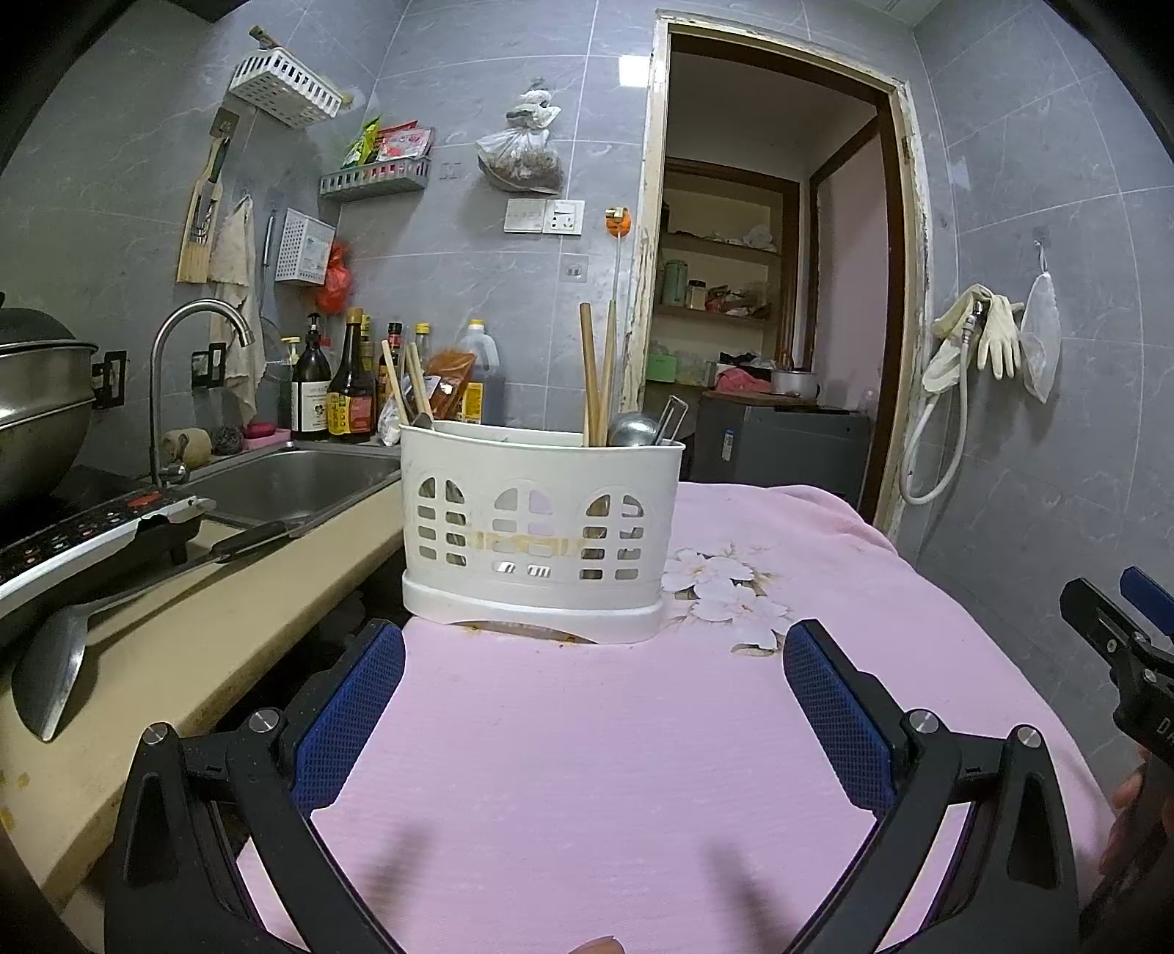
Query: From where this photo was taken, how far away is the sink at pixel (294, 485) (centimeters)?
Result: 71.8
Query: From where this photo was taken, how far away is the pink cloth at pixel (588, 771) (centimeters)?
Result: 17.5
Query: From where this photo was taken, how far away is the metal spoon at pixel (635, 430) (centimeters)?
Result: 30.9
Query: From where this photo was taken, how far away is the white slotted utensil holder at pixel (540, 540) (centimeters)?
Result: 26.7
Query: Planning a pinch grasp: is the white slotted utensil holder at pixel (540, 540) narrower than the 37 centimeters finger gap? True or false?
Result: true
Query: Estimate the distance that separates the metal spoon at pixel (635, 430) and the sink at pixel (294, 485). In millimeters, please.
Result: 716
